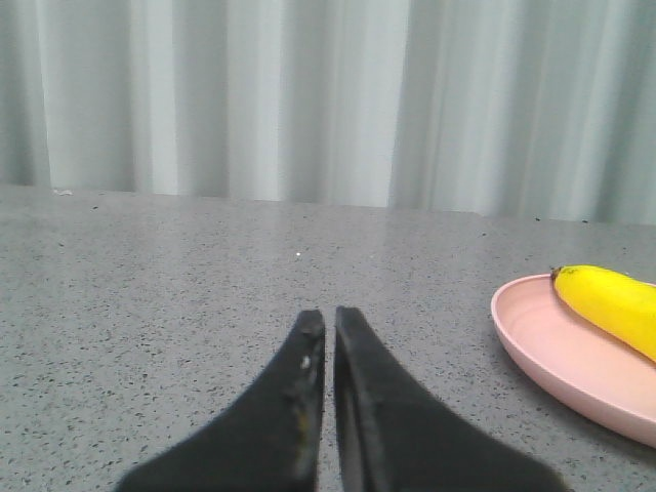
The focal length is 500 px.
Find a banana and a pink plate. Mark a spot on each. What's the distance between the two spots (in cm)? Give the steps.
Banana: pixel (611, 299), depth ≈ 35.2 cm
Pink plate: pixel (605, 379), depth ≈ 31.3 cm
Offset across the image ≈ 5.0 cm
Depth offset = 35.2 - 31.3 = 3.9 cm
Straight-line distance = √(offset across the image² + depth offset²) = √(5.0² + 3.9²) = 6.3 cm
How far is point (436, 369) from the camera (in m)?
0.322
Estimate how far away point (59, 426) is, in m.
0.255
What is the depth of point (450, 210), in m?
0.728
